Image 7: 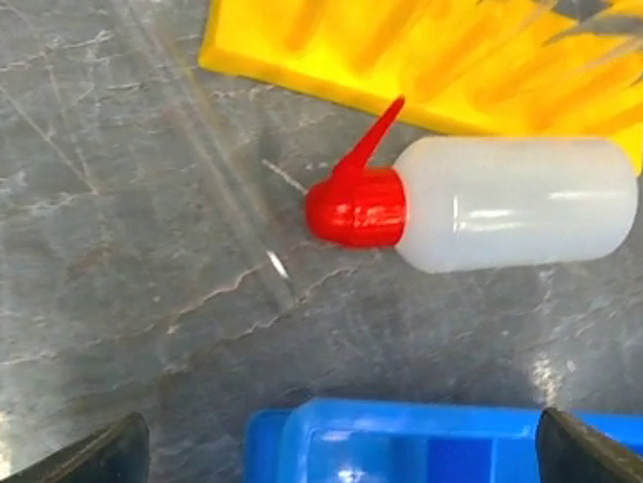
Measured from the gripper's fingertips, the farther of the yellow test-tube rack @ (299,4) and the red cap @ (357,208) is the yellow test-tube rack.
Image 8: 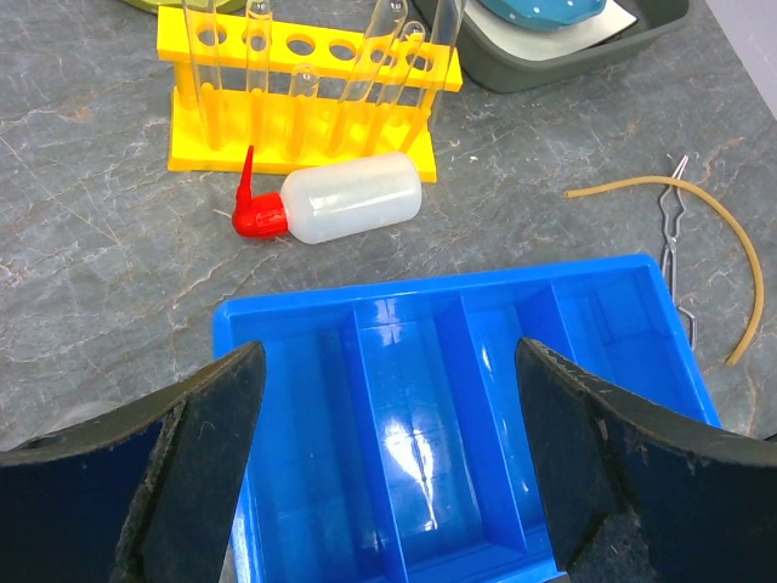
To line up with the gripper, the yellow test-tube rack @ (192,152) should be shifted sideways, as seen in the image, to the right.
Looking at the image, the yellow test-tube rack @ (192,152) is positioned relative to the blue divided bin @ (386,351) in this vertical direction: up.
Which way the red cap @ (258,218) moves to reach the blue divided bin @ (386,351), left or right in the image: right.
